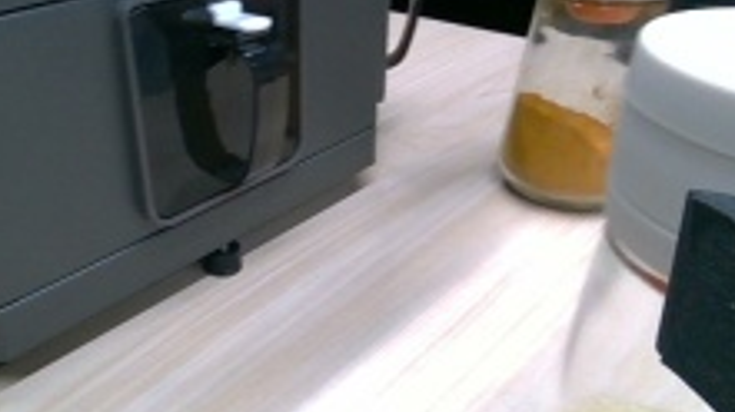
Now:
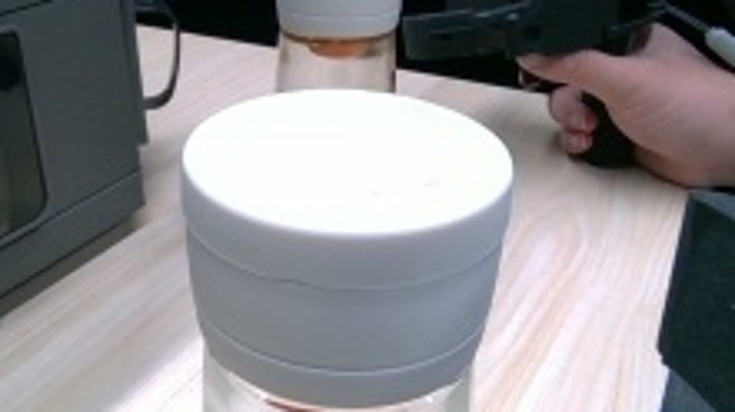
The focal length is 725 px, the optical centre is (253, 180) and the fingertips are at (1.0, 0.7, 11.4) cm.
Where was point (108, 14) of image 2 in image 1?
out of view
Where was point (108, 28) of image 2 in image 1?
out of view
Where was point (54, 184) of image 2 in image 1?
[308, 128]
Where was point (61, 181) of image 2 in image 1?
[313, 126]
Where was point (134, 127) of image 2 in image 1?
[376, 83]
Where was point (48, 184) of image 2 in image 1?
[302, 127]
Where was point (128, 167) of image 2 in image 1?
[366, 122]
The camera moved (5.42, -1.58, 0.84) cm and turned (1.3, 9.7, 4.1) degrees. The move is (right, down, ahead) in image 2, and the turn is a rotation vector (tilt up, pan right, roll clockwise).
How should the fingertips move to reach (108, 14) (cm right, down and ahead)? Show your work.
In image 1: out of view, so can't triangulate
Depth ≈ 33.2 cm
Right of the camera = (x - centre x) × depth / focal length = (108 - 253) × 33.2 / 725 = -6.6 cm
Down from the camera = (y - centre y) × depth / focal length = (14 - 180) × 33.2 / 725 = -7.6 cm
Offset = (right, down, depth) - fingertips = (-6.6, -7.6, 33.2) - (1.0, 0.7, 11.4) = (-7.6, -8.3, 21.8) cm
Between the fingers? no
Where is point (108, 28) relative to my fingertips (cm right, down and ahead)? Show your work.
In image 1: out of view, so can't triangulate
Depth ≈ 33.4 cm
Right of the camera = (x - centre x) × depth / focal length = (108 - 253) × 33.4 / 725 = -6.7 cm
Down from the camera = (y - centre y) × depth / focal length = (28 - 180) × 33.4 / 725 = -7.0 cm
Offset = (right, down, depth) - fingertips = (-6.7, -7.0, 33.4) - (1.0, 0.7, 11.4) = (-7.7, -7.7, 22.0) cm
Between the fingers? no
